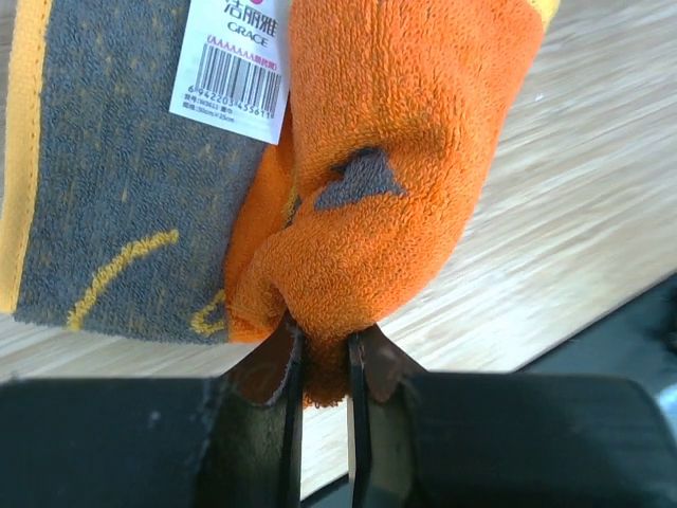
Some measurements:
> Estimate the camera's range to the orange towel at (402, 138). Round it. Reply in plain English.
The orange towel at (402, 138) sits 4 inches from the camera.
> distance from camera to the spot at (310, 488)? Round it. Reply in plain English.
From the lens, the spot at (310, 488) is about 8 inches away.
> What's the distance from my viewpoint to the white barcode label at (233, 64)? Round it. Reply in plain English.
Seen from the camera, the white barcode label at (233, 64) lies at a depth of 4 inches.
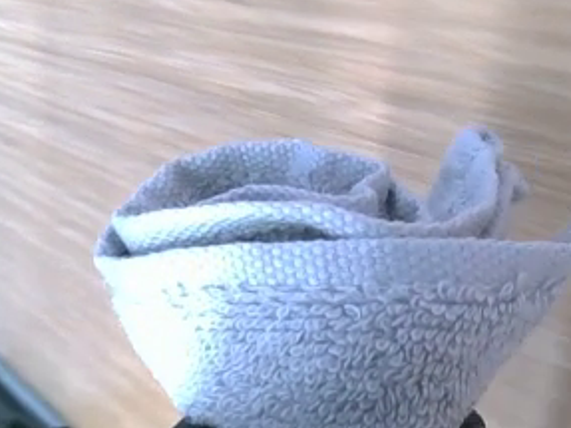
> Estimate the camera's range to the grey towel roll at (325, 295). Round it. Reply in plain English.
The grey towel roll at (325, 295) sits 4 inches from the camera.
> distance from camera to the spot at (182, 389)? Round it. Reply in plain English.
From the lens, the spot at (182, 389) is about 4 inches away.
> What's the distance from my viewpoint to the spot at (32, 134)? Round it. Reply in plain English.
Seen from the camera, the spot at (32, 134) lies at a depth of 17 inches.
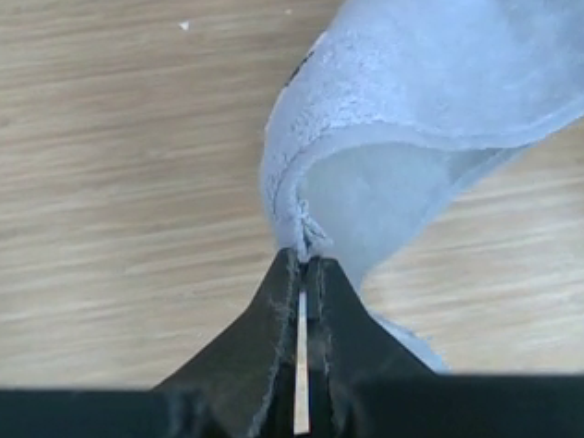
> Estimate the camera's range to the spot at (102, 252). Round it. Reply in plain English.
The spot at (102, 252) sits 18 inches from the camera.
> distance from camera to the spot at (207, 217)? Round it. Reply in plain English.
From the lens, the spot at (207, 217) is about 18 inches away.
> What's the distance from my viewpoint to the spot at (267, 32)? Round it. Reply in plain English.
Seen from the camera, the spot at (267, 32) lies at a depth of 18 inches.
